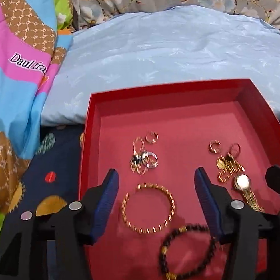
Q: what depth is the gold watch at 242,183 at
A: That's 0.180 m.
Q: I'd like to know the distance between the spot at 81,109 and the light blue pillow at 184,54.
A: That's roughly 0.299 m.
Q: Say the depth of the spot at 81,109.
A: The depth is 0.287 m.
Q: Can you see whether the red tray at 264,108 or the light blue pillow at 184,54 is farther from the camera?
A: The light blue pillow sits farther back.
Q: Please compare the spot at 7,172 and the spot at 277,130 and say which is nearer to the camera.
A: I'd say the spot at 277,130.
Q: What is the distance between the gold watch at 242,183 and the spot at 277,130, measured point to point?
A: They're about 0.082 m apart.
Q: The spot at 191,229 closer than 0.11 m to the lens? Write 1 for yes and 0 for no.
A: 0
